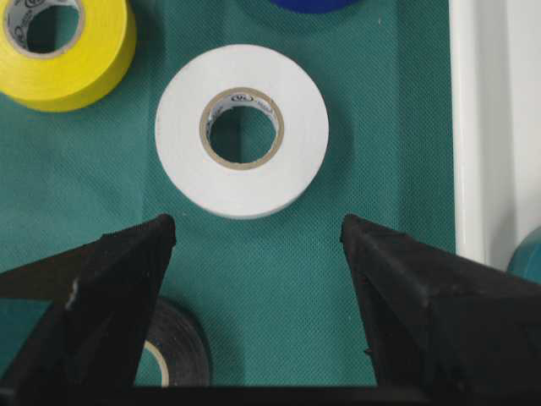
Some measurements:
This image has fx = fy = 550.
- Tell me the distance from the viewpoint to the point at [137, 105]. Report lengths in millimetres. Number only.
= 258
- distance from the point at [515, 193] to the point at [266, 272] in millimetres? Number only.
= 120
- Looking at this photo, what's the depth of the point at [339, 114] in millimetres? Number only.
= 258
- What depth would a depth sensor at the camera report for the point at [63, 87] in millimetres? Number only.
= 240
- distance from camera to the point at [515, 193] in millimetres? Number only.
= 252
- Estimate depth: the point at [266, 272]. Report lengths in millimetres. Number only.
= 250
- Work out how far the point at [332, 147] is from the camera's viewpoint. Report lengths in millimetres. Number only.
= 256
- Depth to the point at [313, 52], please. Report lengths in millimetres. Number only.
= 261
